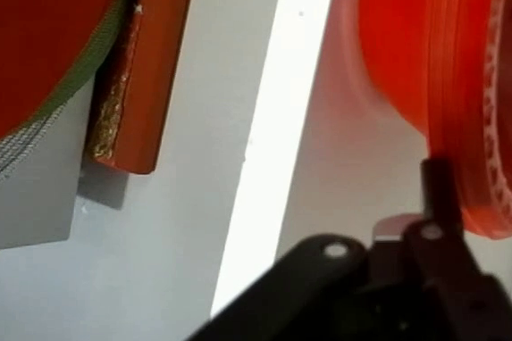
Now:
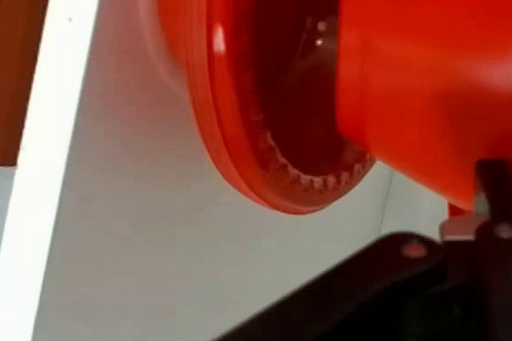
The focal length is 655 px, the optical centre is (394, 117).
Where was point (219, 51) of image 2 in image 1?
[473, 41]
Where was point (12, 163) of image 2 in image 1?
[146, 171]
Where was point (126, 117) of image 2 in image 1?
[342, 114]
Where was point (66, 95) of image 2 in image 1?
[296, 90]
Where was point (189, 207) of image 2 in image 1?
[380, 209]
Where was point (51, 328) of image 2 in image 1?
hidden
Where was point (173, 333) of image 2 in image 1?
hidden
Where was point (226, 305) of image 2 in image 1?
hidden
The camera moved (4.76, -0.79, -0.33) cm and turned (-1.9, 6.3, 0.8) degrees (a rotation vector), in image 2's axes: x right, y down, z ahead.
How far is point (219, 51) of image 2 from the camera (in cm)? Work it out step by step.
In image 1: (473, 41)
Lens distortion: small
With the camera's turn undone = (473, 41) rotated by (1.9, -6.3, -0.8) degrees = (400, 19)
Shift in x = 400 - 219 = 181 px
Pixels from centre = 400 - 394 = 6 px
Depth = (focal length * move right - pixels from centre * move ahead) / shift = (655 * 4.76 - 6 * (-0.33)) / 181 = (3117.8 - (-1.98)) / 181 = 3119.78 / 181 = 17.2 cm
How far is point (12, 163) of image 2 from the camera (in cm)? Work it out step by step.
In image 1: (146, 171)
Lens distortion: small
With the camera's turn undone = (146, 171) rotated by (1.9, -6.3, -0.8) degrees = (61, 155)
Shift in x = 61 - 12 = 49 px
Pixels from centre = 61 - 394 = -333 px
Depth = (focal length * move right - pixels from centre * move ahead) / shift = (655 * 4.76 - (-333) * (-0.33)) / 49 = (3117.8 - 109.89) / 49 = 3007.91 / 49 = 61.4 cm
